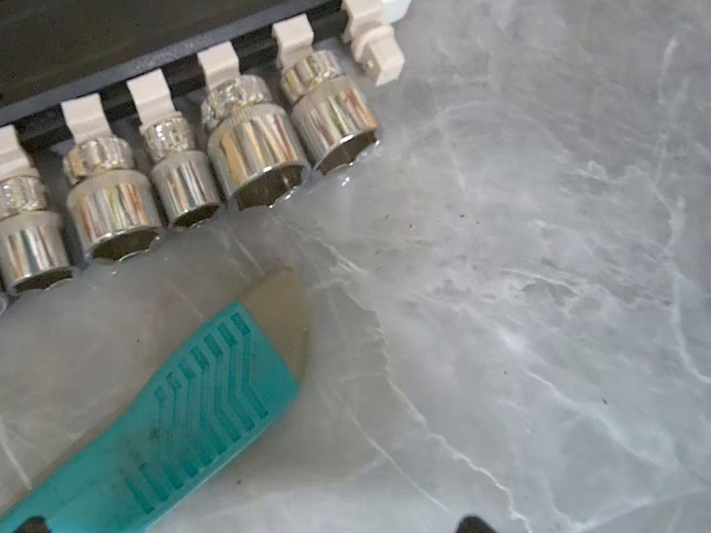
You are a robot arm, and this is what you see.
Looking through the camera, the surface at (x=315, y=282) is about 0.153 m away.
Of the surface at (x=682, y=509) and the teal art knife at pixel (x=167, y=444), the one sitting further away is the surface at (x=682, y=509).
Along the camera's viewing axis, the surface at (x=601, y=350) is 0.177 m out.
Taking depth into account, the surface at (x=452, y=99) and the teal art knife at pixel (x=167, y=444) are 0.147 m apart.
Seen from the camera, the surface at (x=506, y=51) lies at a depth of 0.190 m.
